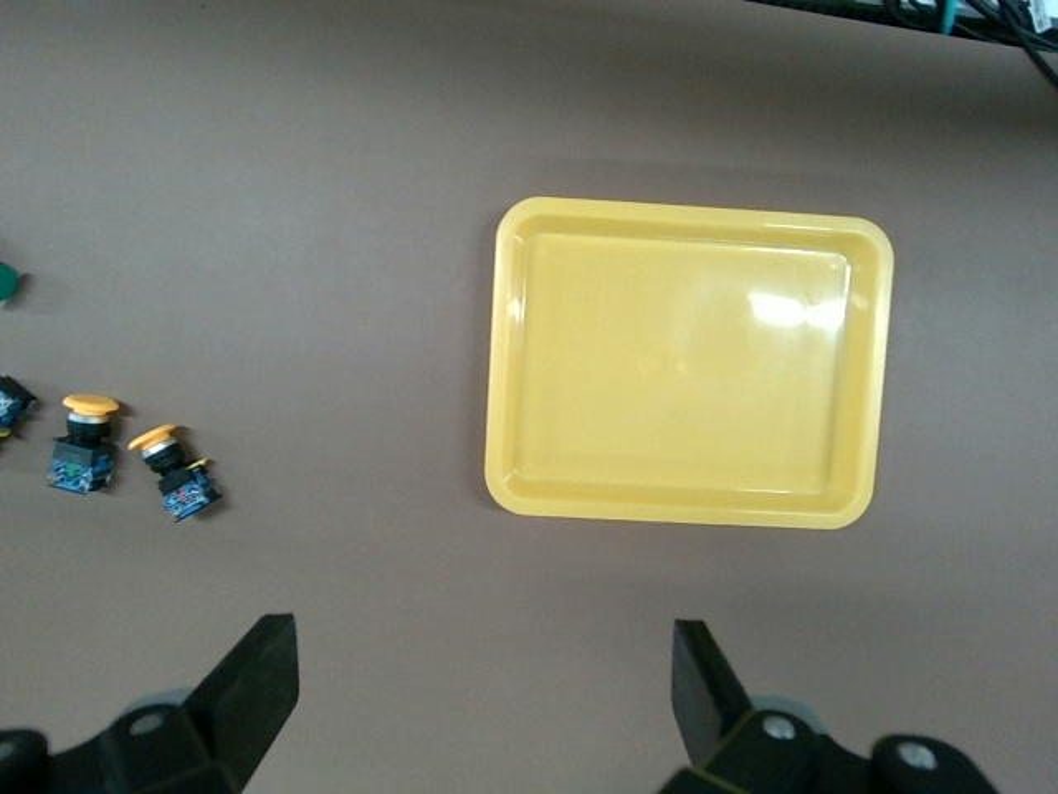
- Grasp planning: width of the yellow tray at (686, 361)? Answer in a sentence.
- The physical width of the yellow tray at (686, 361) comes out to 33.4 cm.
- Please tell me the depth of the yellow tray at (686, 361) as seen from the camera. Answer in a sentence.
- From where the picture was taken, the yellow tray at (686, 361) is about 56.1 cm away.
